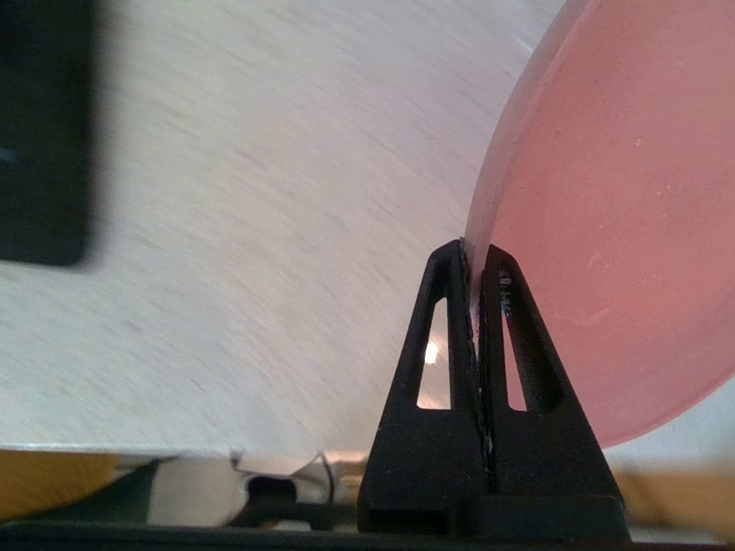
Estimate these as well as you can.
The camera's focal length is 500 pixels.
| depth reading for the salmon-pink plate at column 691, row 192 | 6.9 in |
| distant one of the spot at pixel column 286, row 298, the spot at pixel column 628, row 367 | The spot at pixel column 286, row 298 |
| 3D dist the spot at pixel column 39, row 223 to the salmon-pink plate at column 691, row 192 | 10.2 in |
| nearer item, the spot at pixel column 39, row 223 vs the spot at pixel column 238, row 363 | The spot at pixel column 39, row 223 |
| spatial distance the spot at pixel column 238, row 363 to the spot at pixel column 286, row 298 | 1.7 in |
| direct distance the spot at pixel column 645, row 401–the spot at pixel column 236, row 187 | 7.8 in |
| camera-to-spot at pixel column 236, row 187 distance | 8.8 in |
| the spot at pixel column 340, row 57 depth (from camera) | 8.2 in |
